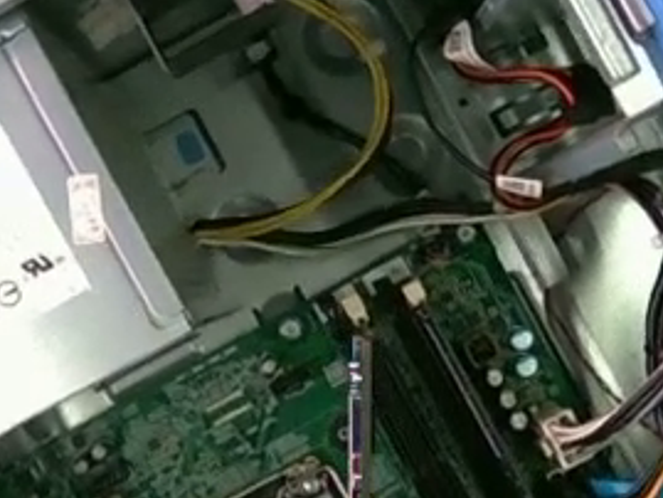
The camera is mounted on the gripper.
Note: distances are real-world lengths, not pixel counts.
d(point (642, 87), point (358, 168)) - 12.6cm
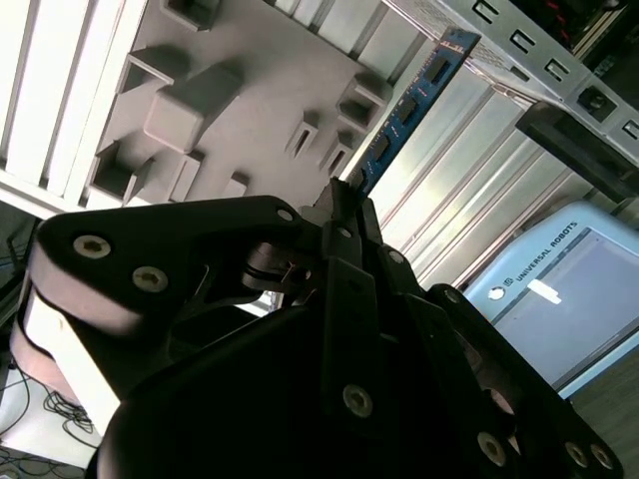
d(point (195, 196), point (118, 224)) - 32.1cm
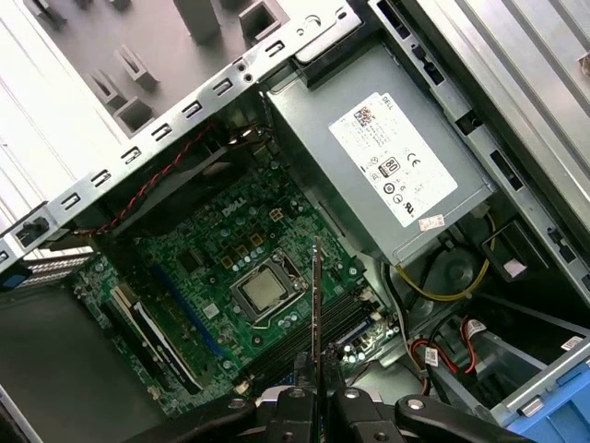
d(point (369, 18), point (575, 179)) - 15.1cm
